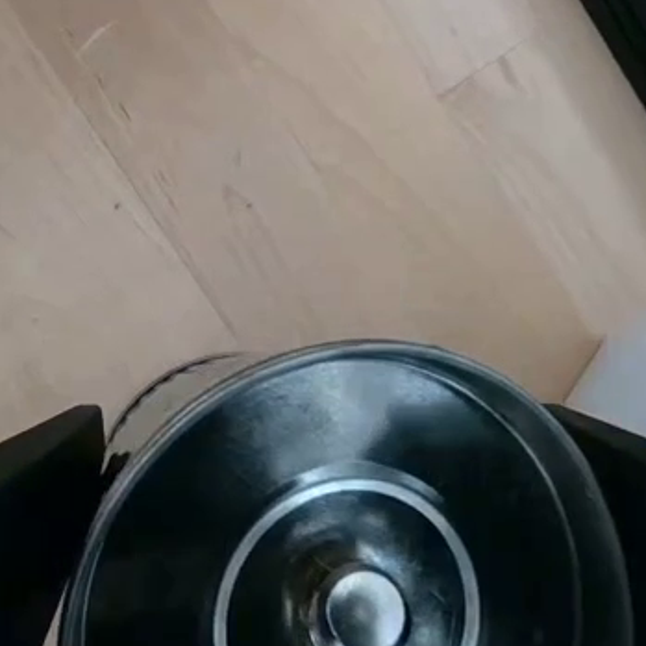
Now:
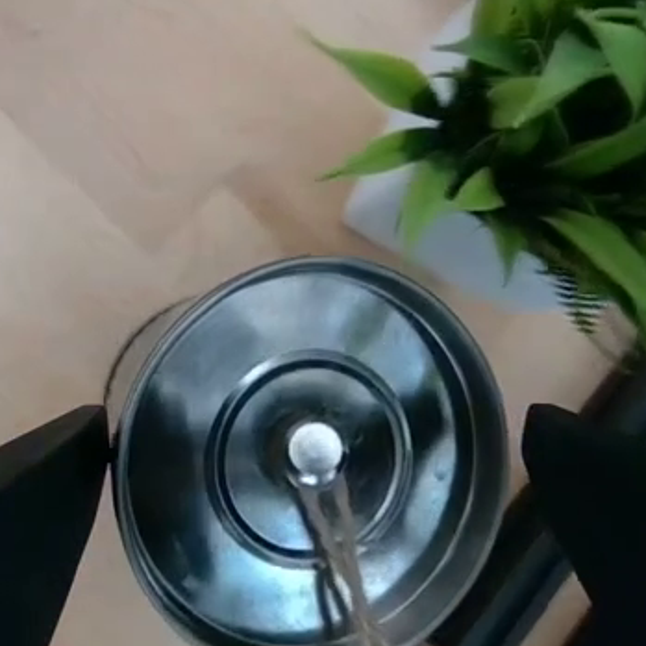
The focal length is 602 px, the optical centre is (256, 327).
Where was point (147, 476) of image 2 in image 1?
moved
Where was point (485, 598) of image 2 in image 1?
out of view
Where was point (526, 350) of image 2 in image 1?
out of view
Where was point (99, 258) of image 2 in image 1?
hidden
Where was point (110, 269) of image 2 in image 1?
hidden
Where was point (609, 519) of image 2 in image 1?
on the gripper
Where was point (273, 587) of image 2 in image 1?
out of view
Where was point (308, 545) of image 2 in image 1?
out of view
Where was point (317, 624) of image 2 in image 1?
out of view
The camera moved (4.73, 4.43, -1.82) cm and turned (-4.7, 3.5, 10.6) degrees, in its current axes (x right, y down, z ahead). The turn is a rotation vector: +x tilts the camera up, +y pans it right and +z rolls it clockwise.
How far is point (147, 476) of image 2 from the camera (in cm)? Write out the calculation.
In image 1: it moved, so can't triangulate
Depth by eye ≈ 10.7 cm
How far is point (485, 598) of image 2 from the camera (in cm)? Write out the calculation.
In image 1: out of view, so can't triangulate
Depth by eye ≈ 20.5 cm
